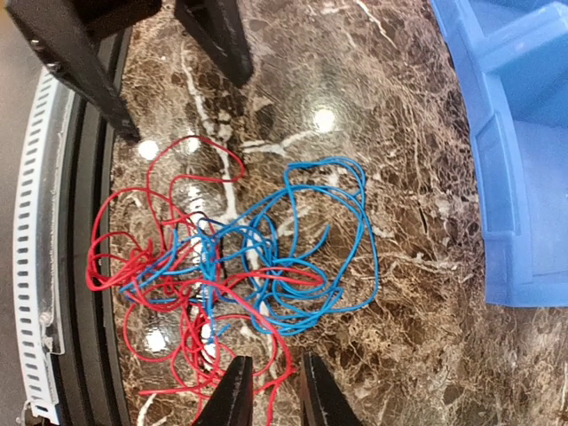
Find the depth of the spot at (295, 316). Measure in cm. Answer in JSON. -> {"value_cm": 18}
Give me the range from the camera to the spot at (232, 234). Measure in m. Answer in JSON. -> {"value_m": 0.20}
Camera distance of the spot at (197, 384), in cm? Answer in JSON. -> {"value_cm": 18}
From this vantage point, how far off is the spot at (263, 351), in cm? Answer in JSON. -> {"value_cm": 18}
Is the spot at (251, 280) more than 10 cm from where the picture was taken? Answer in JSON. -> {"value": true}
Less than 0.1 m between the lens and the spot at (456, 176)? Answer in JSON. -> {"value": false}
